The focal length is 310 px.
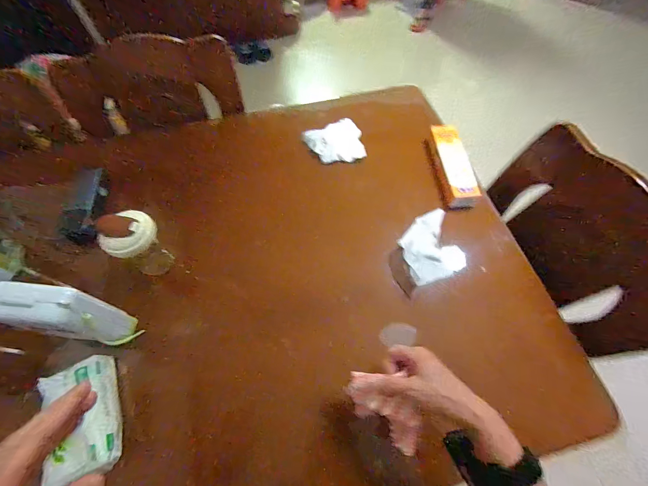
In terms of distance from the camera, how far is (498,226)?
61.6 cm

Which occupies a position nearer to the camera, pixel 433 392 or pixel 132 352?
pixel 433 392

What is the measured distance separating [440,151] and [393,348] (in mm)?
449

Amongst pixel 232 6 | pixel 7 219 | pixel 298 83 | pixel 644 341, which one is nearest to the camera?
pixel 644 341

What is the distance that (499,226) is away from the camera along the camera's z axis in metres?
0.616

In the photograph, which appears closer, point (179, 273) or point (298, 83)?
point (179, 273)

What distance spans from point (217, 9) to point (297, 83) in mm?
755

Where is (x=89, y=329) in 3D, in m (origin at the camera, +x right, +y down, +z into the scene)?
(-0.327, 0.121, 0.425)

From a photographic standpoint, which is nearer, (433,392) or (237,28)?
(433,392)

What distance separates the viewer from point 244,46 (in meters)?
2.132

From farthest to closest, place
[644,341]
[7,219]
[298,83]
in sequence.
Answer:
1. [298,83]
2. [7,219]
3. [644,341]

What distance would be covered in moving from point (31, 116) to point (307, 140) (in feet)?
1.971

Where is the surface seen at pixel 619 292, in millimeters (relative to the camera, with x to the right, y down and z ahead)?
(462, 78, 478)

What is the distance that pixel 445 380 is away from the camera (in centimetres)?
36.1

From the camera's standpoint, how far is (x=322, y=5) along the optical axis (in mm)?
2276

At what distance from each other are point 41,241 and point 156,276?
0.271 meters

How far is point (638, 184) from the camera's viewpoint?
1.498 feet

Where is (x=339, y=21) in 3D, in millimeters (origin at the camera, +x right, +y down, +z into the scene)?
(124, -1742, 2400)

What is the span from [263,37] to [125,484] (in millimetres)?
2525

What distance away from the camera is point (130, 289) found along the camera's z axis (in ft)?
1.893

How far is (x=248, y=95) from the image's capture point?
7.756 feet

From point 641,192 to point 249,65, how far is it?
238.0 centimetres

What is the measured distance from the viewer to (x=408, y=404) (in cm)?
36.0
